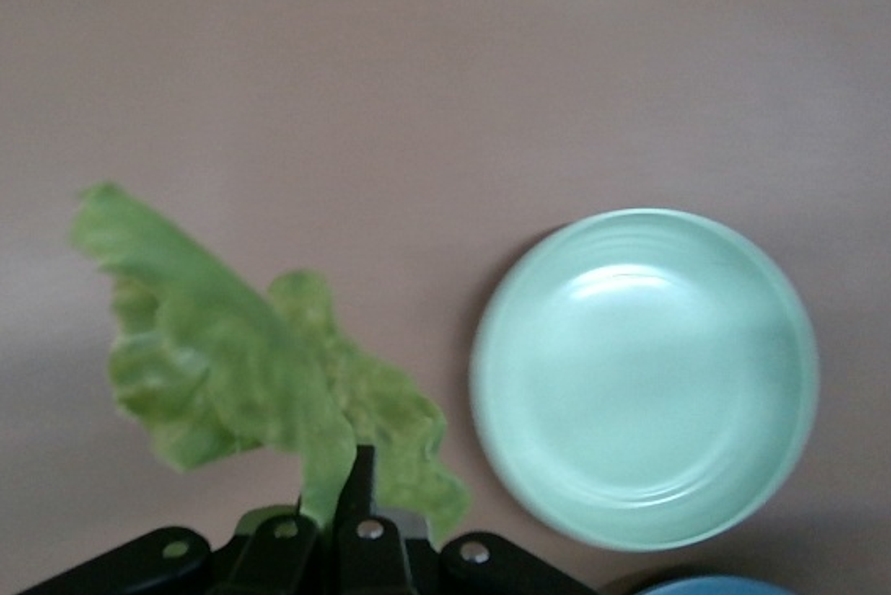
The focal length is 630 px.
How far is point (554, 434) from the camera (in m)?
0.366
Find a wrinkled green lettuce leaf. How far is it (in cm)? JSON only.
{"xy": [223, 372], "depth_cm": 13.9}
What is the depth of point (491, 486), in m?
0.372
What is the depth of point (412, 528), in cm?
13.8
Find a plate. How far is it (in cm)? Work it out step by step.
Position in the image: (647, 380)
Opposite edges: (471, 379), (816, 379)
Apparent size = 816 - 471 = 345 px
Real size ≈ 20.4 cm
Depth = focal length × real size / apparent size = 630 × 20.4 / 345 = 37.3 cm
